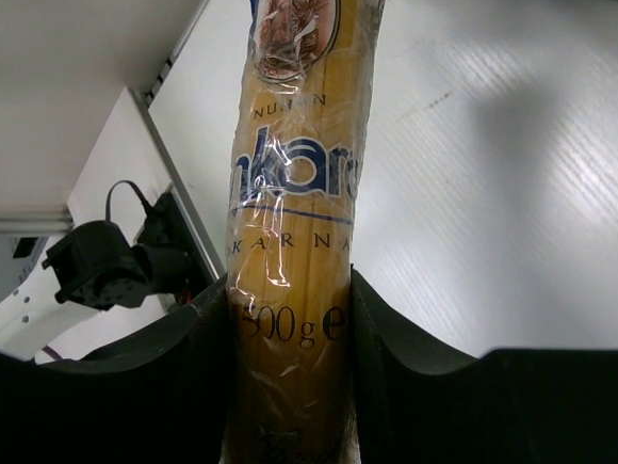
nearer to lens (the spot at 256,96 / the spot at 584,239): The spot at 256,96.
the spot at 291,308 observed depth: 113 millimeters.
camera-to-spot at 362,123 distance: 133 millimeters.
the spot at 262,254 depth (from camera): 118 millimeters.
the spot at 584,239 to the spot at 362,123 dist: 215 millimeters.
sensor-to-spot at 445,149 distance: 325 millimeters.
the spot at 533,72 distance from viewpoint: 285 millimeters.
